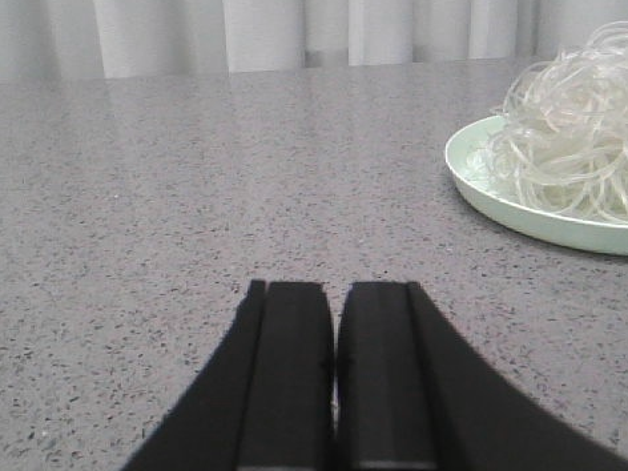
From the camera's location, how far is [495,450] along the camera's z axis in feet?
0.232

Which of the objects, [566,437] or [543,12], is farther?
[543,12]

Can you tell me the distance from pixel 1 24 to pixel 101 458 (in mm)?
604

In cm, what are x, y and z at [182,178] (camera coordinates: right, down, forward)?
(-8.4, -3.7, 42.2)

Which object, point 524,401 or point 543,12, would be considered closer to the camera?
point 524,401

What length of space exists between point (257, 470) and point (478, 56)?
671 millimetres

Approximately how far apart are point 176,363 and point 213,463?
7.46 inches

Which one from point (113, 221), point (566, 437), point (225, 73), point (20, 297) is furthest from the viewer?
point (225, 73)

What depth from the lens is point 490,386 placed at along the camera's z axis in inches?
3.26

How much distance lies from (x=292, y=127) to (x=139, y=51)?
266mm

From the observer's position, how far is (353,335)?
3.98 inches

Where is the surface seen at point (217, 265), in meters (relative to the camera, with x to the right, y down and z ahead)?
(-0.047, 0.014, 0.320)

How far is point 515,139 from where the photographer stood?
13.69 inches

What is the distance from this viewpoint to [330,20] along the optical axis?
0.700 meters

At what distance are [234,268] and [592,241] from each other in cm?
16.7

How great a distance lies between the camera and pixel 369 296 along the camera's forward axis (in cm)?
11.2

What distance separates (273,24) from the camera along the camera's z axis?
671 millimetres

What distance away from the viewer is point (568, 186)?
31.6cm

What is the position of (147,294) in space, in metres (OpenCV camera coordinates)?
(-0.075, 0.026, 0.301)

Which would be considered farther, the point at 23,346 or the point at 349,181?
the point at 349,181

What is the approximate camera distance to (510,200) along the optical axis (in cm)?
34.9

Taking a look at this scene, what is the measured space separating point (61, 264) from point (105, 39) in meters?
0.408

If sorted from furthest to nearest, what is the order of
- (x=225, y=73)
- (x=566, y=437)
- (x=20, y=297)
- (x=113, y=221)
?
(x=225, y=73), (x=113, y=221), (x=20, y=297), (x=566, y=437)
